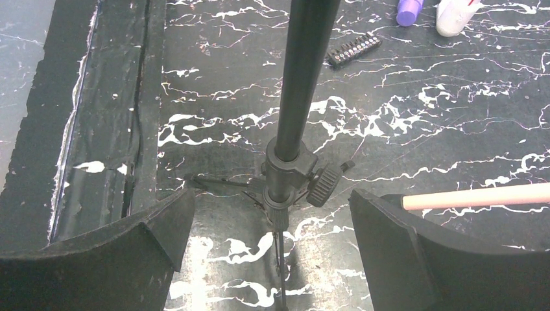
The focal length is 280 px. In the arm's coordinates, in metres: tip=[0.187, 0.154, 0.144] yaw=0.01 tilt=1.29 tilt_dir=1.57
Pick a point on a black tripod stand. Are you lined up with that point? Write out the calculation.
Black tripod stand: pixel (275, 191)
Spot straight below the gripper: (264, 234)
Offset right in the picture ≈ 0.006 m
Offset up in the picture ≈ 0.019 m
Picture right, in the arm's axes = (cos(yaw), sin(yaw)) = (cos(0.01), sin(0.01)) = (1.000, 0.010)
Picture up, in the arm's axes = (-sin(yaw), cos(yaw)) = (-0.010, 1.000)
Move = offset right × picture right + offset up × picture up = 0.006 × (1.000, 0.010) + 0.019 × (-0.010, 1.000) = (0.006, 0.019) m
Goal = tip + move = (0.187, 0.154) + (0.006, 0.019) = (0.193, 0.173) m
Length of the move = √(0.006² + 0.019²) = 0.01992 m
Lined up (within 0.02 m)? 0.01992 < 0.02, so yes
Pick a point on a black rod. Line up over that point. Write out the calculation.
Black rod: pixel (302, 35)
Spot straight below the gripper: (264, 234)
Offset right in the picture ≈ 0.007 m
Offset up in the picture ≈ 0.034 m
Picture right, in the arm's axes = (cos(yaw), sin(yaw)) = (cos(0.01), sin(0.01)) = (1.000, 0.010)
Picture up, in the arm's axes = (-sin(yaw), cos(yaw)) = (-0.010, 1.000)
Move = offset right × picture right + offset up × picture up = 0.007 × (1.000, 0.010) + 0.034 × (-0.010, 1.000) = (0.007, 0.034) m
Goal = tip + move = (0.187, 0.154) + (0.007, 0.034) = (0.194, 0.188) m
Length of the move = √(0.007² + 0.034²) = 0.035 m
Lined up already (within 0.02 m)? 0.035 ≥ 0.02, so no
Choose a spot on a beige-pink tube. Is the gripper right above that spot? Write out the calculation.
Beige-pink tube: pixel (526, 194)
Spot straight below the gripper: (264, 234)
Offset right in the picture ≈ 0.178 m
Offset up in the picture ≈ 0.010 m
Picture right, in the arm's axes = (cos(yaw), sin(yaw)) = (cos(0.01), sin(0.01)) = (1.000, 0.010)
Picture up, in the arm's axes = (-sin(yaw), cos(yaw)) = (-0.010, 1.000)
Move = offset right × picture right + offset up × picture up = 0.178 × (1.000, 0.010) + 0.010 × (-0.010, 1.000) = (0.178, 0.012) m
Goal = tip + move = (0.187, 0.154) + (0.178, 0.012) = (0.365, 0.166) m
Length of the move = √(0.178² + 0.012²) = 0.178 m
Lined up (within 0.02 m)? 0.178 ≥ 0.02, so no
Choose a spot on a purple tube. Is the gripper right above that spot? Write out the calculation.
Purple tube: pixel (409, 14)
Spot straight below the gripper: (264, 234)
Offset right in the picture ≈ 0.189 m
Offset up in the picture ≈ 0.278 m
Picture right, in the arm's axes = (cos(yaw), sin(yaw)) = (cos(0.01), sin(0.01)) = (1.000, 0.010)
Picture up, in the arm's axes = (-sin(yaw), cos(yaw)) = (-0.010, 1.000)
Move = offset right × picture right + offset up × picture up = 0.189 × (1.000, 0.010) + 0.278 × (-0.010, 1.000) = (0.186, 0.280) m
Goal = tip + move = (0.187, 0.154) + (0.186, 0.280) = (0.373, 0.434) m
Length of the move = √(0.186² + 0.280²) = 0.336 m
Lined up (within 0.02 m)? 0.336 ≥ 0.02, so no
